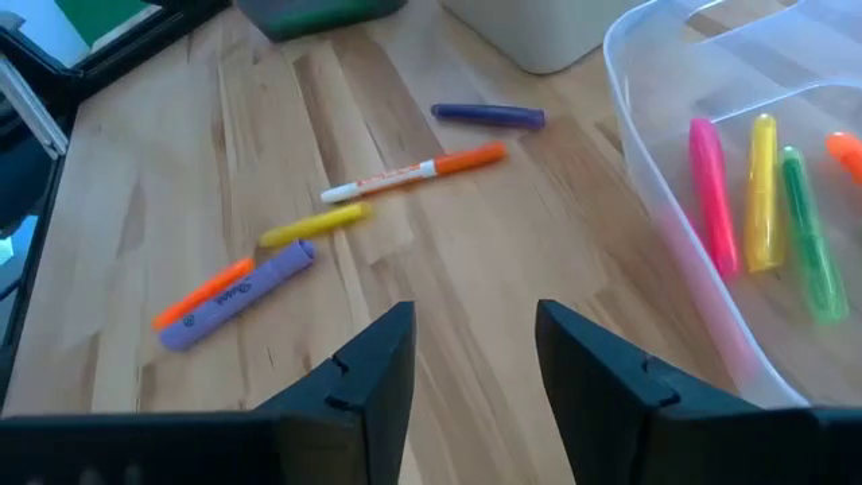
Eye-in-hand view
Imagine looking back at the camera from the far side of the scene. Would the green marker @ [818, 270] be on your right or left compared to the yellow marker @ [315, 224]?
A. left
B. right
A
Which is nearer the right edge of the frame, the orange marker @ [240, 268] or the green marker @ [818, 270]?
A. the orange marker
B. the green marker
B
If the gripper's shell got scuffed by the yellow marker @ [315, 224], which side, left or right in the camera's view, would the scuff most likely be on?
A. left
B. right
A
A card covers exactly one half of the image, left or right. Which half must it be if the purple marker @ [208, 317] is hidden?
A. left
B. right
A
